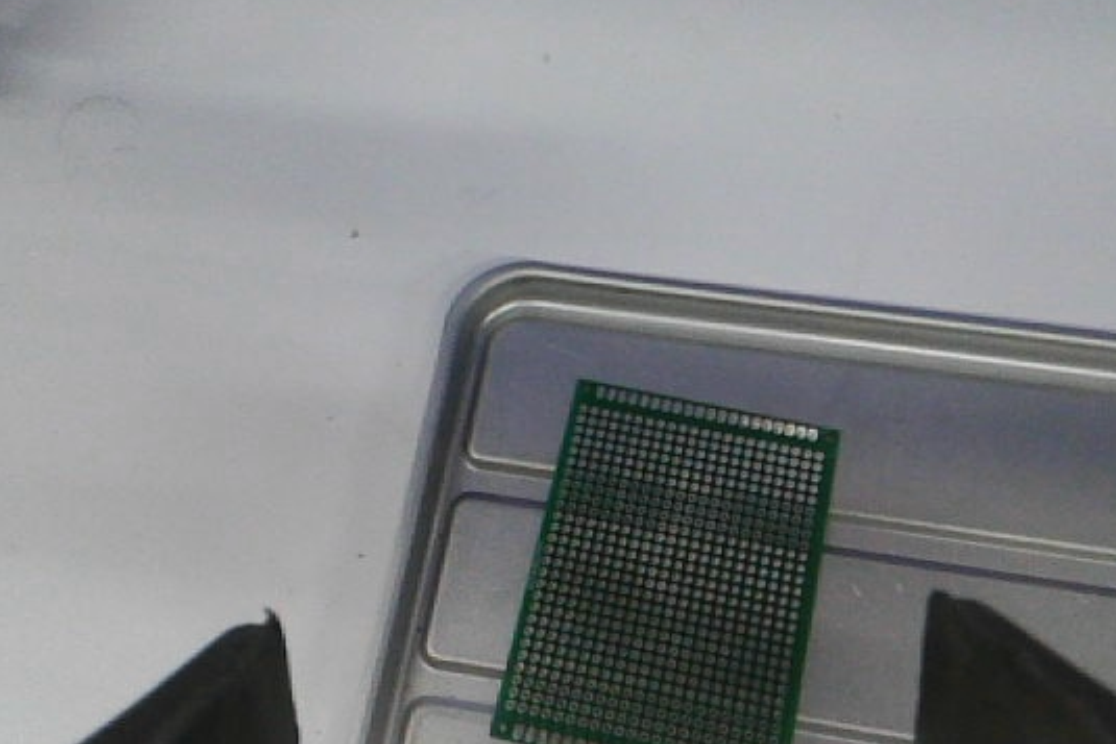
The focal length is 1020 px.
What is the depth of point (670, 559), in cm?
22.3
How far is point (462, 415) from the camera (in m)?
0.235
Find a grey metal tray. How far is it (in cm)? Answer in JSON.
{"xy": [1058, 476], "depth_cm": 22.6}
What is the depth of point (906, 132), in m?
0.260
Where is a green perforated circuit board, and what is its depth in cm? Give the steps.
Position in the image: (668, 601)
Endpoints: (534, 561), (810, 618)
Size in pixels = √((810 - 534)² + (618 - 561)²) = 282 px
Real size ≈ 6.0 cm
Depth = focal length · real size / size in pixels = 1020 · 6.0 / 282 = 21.7 cm
